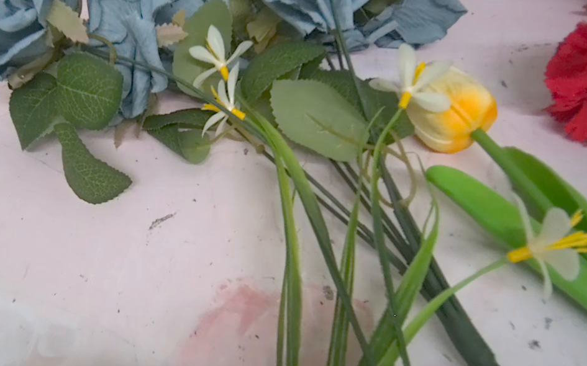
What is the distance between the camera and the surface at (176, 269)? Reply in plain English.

Its depth is about 0.178 meters.

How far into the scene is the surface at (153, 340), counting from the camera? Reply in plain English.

I'd estimate 0.157 meters.

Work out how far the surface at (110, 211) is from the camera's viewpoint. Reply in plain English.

Estimated at 0.194 meters.

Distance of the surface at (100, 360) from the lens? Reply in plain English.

It's 0.149 meters away.

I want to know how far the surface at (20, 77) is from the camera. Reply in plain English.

That's 0.185 meters.

